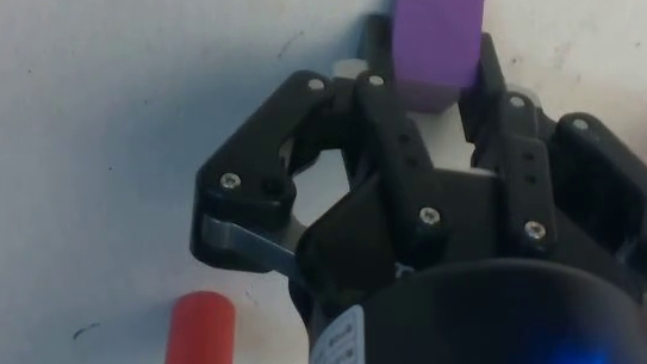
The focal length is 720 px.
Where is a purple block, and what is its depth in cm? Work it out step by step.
Location: (439, 32)
Opposite edges: (392, 30), (481, 38)
Size in pixels = √((481 − 392)² + (38 − 30)²) = 89 px
True size ≈ 2.9 cm
Depth = focal length × true size ÷ size in pixels = 720 × 2.9 ÷ 89 = 23.5 cm
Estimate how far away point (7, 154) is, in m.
0.270
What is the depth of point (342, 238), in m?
0.143
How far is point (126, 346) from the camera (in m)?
0.340
